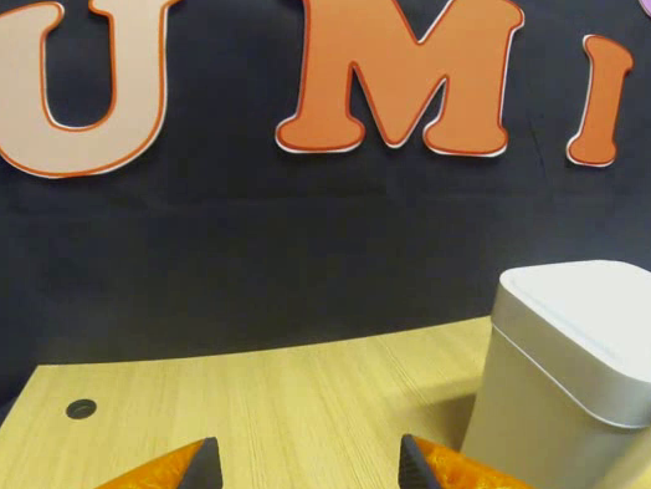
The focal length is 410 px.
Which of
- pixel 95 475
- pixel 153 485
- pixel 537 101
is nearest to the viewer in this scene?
pixel 153 485

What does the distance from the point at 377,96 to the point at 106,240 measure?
1.480 feet

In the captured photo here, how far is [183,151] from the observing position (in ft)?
1.613

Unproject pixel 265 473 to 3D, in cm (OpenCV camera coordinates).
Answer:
(-7.3, 32.5, 42.0)

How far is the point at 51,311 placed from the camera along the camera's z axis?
0.522 metres

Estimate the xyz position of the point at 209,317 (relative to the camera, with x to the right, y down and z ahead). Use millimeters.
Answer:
(-187, 133, 610)

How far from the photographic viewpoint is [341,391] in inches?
23.37

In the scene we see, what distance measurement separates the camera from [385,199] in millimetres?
611

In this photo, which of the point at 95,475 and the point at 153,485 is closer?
the point at 153,485

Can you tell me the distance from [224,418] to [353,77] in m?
0.582

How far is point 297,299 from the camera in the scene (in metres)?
0.641

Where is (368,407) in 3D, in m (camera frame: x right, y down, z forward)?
(0.068, 0.280, 0.557)

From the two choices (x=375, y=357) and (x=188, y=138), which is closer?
(x=188, y=138)

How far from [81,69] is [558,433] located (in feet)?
2.224

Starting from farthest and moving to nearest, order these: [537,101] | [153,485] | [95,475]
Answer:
[537,101], [95,475], [153,485]

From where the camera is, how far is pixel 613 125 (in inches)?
27.21

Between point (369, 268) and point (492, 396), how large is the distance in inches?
13.22

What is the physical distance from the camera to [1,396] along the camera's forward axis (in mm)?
488

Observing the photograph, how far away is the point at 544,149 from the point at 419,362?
0.512m

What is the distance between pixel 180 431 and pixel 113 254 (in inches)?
12.06

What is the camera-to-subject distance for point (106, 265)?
0.522m

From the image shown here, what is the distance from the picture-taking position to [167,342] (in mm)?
609

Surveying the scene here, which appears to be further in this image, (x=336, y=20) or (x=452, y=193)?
(x=452, y=193)
